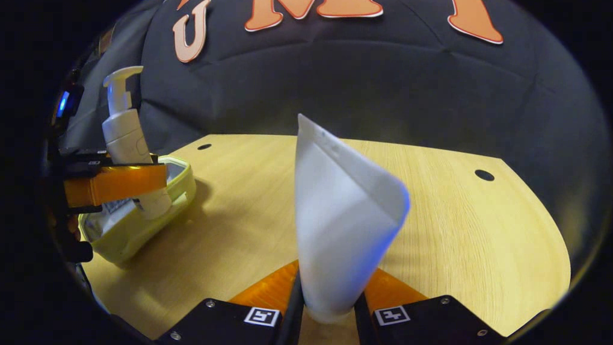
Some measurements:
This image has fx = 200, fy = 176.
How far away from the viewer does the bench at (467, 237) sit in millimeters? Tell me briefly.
Looks like 192 millimetres.
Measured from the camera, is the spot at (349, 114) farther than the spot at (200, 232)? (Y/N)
Y
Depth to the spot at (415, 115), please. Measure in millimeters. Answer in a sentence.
Its depth is about 413 millimetres.
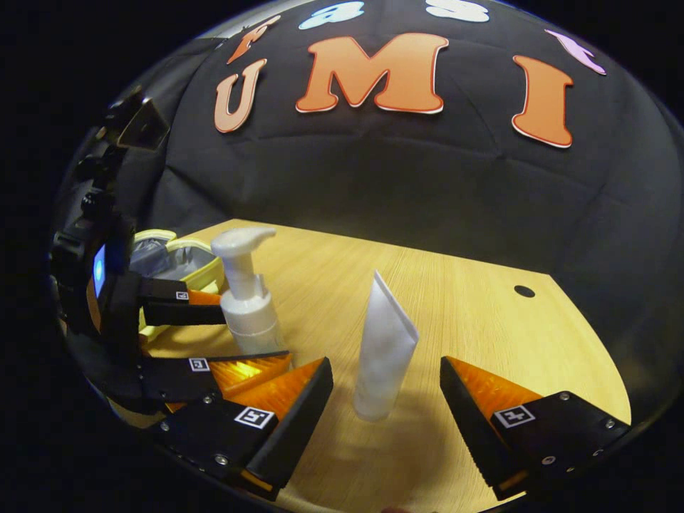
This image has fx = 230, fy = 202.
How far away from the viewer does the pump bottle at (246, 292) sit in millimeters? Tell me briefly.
Looks like 169 millimetres.
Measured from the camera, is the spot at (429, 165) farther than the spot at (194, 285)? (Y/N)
Y
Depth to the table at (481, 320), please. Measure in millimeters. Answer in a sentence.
Its depth is about 313 millimetres.
